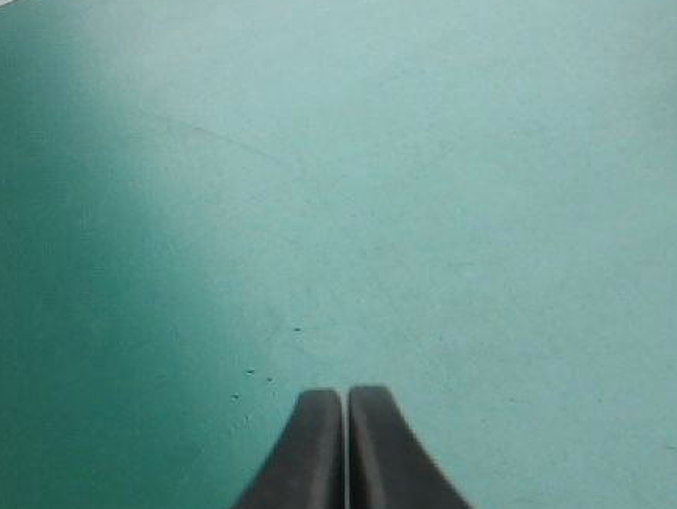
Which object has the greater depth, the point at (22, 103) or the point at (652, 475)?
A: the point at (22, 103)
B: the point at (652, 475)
A
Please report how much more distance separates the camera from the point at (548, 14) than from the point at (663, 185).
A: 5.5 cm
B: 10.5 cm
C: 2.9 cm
B
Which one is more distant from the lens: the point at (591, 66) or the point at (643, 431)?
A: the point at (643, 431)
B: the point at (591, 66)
B
